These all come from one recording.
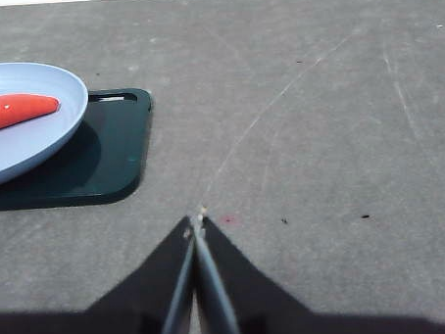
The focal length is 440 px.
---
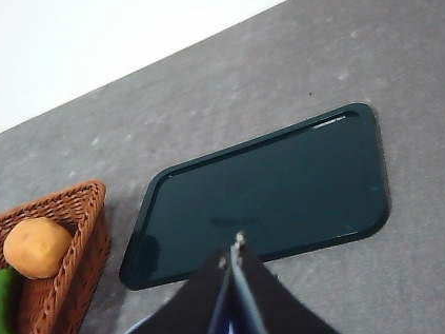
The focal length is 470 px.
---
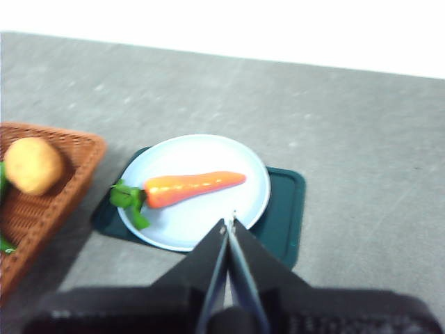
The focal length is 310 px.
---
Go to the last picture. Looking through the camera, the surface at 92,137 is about 43.8 cm away.
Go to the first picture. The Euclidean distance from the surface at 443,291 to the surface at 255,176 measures 13.9 cm.
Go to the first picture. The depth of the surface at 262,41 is 54.2 cm.
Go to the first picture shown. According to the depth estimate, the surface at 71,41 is 56.8 cm from the camera.
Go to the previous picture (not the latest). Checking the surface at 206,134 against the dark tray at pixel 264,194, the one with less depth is the dark tray at pixel 264,194.
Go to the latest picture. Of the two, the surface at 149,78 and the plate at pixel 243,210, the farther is the surface at 149,78.
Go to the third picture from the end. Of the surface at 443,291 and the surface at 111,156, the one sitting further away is the surface at 111,156.
